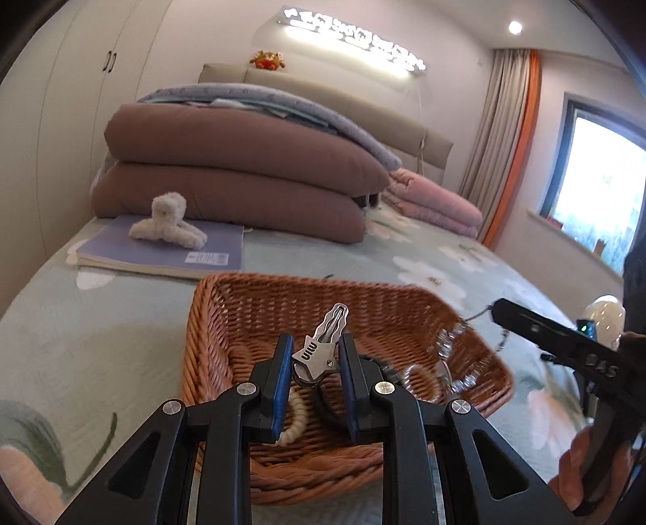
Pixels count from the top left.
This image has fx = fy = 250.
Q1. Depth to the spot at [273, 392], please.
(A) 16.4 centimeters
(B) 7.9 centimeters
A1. B

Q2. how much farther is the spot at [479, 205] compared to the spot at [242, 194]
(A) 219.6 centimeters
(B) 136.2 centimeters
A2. B

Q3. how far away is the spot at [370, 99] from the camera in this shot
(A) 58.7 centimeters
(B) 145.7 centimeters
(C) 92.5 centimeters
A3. B

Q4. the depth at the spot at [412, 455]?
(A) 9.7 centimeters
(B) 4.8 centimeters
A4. B

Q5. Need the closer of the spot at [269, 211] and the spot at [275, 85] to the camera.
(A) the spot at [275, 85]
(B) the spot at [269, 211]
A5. B

